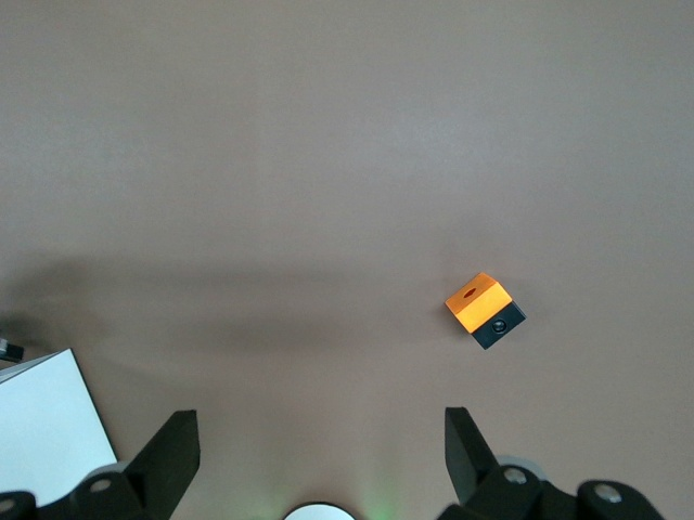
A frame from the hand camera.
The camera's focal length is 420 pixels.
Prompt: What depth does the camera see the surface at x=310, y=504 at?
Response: The depth is 27.4 inches.

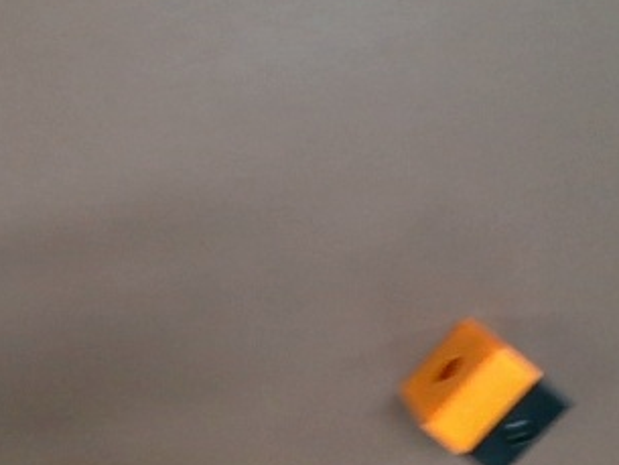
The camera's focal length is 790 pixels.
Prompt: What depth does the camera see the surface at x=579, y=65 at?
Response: The depth is 22.6 inches.

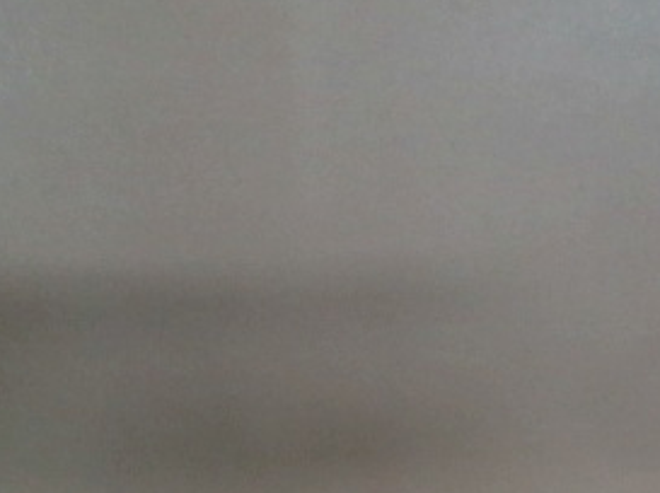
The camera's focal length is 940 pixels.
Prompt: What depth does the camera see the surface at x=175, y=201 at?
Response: The depth is 25.4 inches.

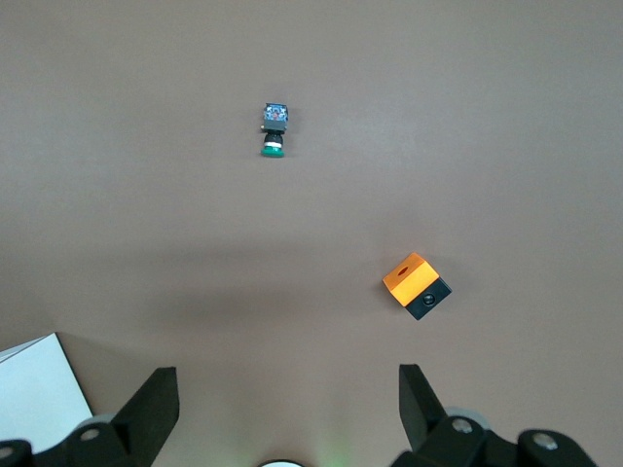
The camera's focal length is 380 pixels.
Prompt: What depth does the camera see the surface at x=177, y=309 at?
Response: The depth is 26.1 inches.

